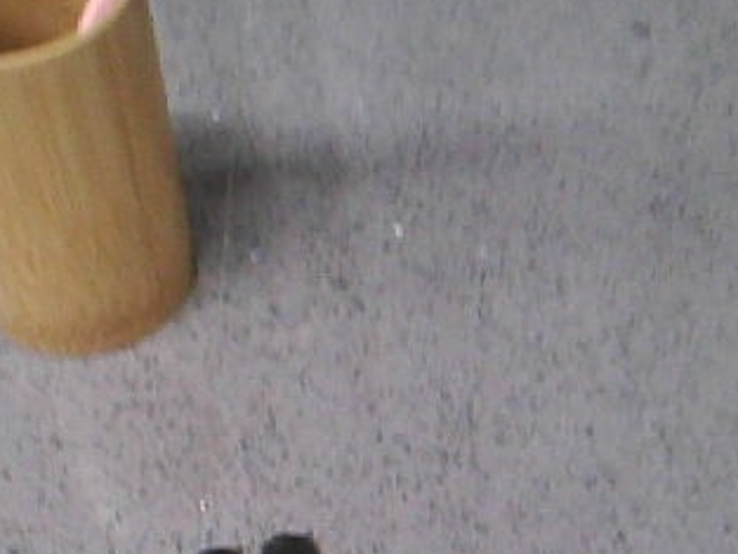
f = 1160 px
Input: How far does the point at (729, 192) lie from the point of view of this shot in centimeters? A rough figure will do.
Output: about 44 cm
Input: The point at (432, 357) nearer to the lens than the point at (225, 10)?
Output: yes
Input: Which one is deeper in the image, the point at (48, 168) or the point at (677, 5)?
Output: the point at (677, 5)
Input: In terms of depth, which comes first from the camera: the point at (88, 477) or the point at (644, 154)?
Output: the point at (88, 477)
